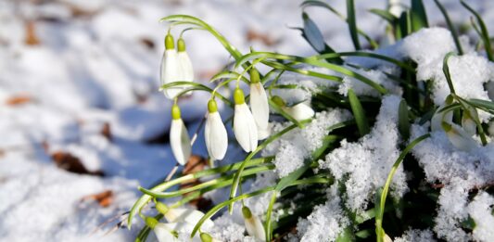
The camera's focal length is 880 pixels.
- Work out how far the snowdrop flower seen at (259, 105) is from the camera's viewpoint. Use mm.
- 345 millimetres
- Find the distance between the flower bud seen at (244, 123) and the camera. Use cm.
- 34.2 centimetres
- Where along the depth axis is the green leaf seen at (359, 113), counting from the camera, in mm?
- 366 millimetres
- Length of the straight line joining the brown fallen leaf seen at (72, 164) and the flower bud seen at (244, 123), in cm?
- 21.8 centimetres
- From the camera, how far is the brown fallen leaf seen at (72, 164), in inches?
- 21.0 inches
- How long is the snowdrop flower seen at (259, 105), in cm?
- 2.7 centimetres
